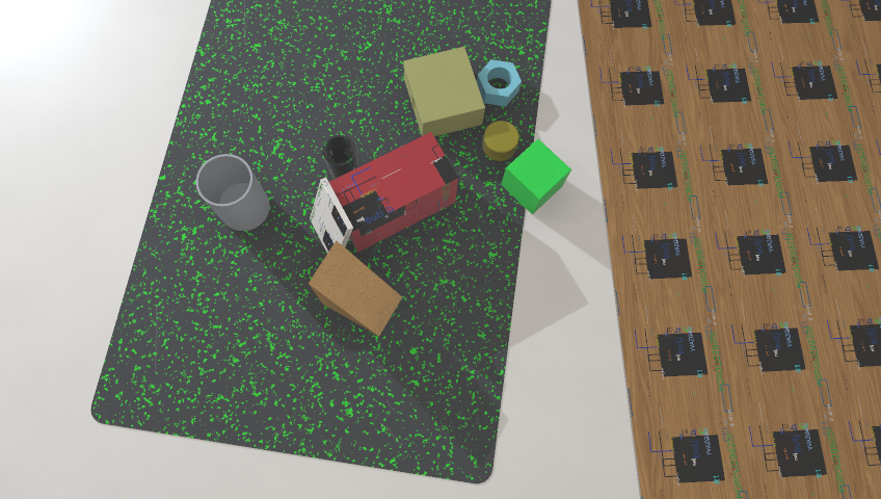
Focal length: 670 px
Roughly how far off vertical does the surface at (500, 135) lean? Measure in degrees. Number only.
90
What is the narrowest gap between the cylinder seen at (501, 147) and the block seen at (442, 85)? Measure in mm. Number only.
12
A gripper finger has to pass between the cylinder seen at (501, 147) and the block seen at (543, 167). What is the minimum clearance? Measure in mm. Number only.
14
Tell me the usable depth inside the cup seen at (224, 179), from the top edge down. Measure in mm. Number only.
61
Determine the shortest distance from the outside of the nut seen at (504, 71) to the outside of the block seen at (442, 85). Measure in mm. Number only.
7
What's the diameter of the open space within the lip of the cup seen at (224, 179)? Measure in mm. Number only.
44
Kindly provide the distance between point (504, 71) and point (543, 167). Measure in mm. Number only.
124
